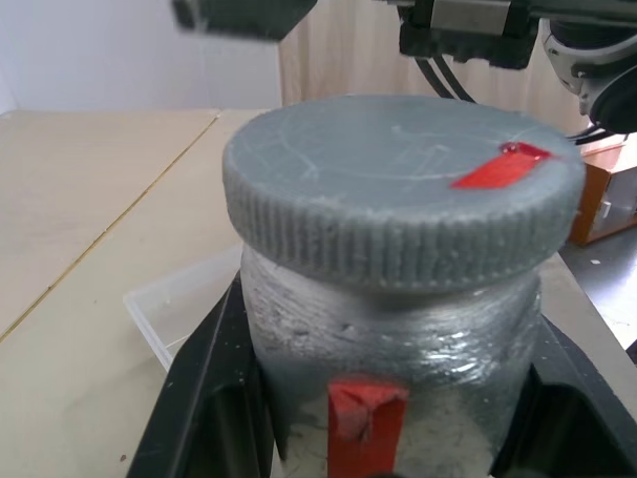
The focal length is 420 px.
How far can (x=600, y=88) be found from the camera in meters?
0.248

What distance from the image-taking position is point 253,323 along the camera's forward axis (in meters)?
0.062

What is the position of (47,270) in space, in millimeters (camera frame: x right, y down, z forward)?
(-218, 25, 331)

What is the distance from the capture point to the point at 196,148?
1.773 feet

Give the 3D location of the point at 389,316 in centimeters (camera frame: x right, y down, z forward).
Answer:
(0.9, 1.0, 5.3)

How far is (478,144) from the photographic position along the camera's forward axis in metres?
0.060

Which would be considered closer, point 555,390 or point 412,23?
point 555,390

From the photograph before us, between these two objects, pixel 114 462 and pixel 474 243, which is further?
pixel 114 462

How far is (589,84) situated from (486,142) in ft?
0.824

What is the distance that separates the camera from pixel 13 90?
0.730 m

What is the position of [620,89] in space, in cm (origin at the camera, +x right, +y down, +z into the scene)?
(18.2, -9.0, 24.3)

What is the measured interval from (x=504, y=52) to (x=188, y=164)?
1.506 ft

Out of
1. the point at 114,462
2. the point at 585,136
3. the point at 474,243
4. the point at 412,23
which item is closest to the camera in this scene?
the point at 474,243

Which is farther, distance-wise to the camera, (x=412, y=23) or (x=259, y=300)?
(x=412, y=23)

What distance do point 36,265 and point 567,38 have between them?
1.355 ft

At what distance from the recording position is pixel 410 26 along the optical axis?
0.096m

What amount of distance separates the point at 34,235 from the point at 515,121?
427 mm

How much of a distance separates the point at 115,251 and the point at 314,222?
343 mm

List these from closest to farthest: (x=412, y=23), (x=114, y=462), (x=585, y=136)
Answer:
1. (x=412, y=23)
2. (x=114, y=462)
3. (x=585, y=136)

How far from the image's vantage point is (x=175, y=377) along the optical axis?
0.201 ft

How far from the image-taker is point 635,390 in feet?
0.640

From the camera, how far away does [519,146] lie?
0.060 meters
